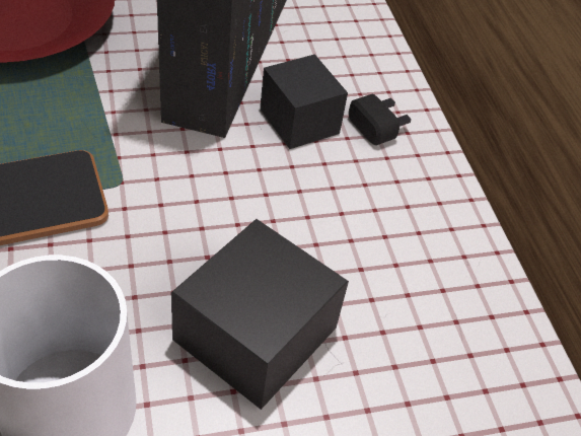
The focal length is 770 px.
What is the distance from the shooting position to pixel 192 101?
57.9 cm

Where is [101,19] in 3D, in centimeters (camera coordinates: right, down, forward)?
(-15.9, -16.7, 64.6)

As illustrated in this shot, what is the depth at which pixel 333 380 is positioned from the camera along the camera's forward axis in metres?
0.470

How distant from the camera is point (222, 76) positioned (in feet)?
1.817

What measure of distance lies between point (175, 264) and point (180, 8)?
172mm

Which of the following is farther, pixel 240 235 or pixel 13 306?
pixel 240 235

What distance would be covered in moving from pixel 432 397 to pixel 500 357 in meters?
0.057

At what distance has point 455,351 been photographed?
0.493 metres

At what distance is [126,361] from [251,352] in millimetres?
68

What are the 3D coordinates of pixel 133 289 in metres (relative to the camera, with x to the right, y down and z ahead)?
(-0.102, 0.046, 0.498)

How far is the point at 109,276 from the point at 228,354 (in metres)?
0.087

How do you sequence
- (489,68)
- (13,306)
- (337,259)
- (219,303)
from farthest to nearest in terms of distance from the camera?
(489,68), (337,259), (219,303), (13,306)

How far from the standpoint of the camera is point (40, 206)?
52.4 cm

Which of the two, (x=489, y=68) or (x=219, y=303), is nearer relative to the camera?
(x=219, y=303)

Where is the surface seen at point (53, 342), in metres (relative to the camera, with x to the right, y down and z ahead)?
(-0.139, 0.073, 0.449)

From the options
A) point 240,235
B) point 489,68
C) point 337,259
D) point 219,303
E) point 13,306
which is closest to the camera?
point 13,306

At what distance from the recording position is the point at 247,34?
1.922ft

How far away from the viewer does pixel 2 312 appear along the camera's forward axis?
1.316 ft

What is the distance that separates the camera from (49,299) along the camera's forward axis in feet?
1.373

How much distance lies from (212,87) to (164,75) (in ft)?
0.120

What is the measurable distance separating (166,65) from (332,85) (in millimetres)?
125

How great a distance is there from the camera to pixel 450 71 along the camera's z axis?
0.995m
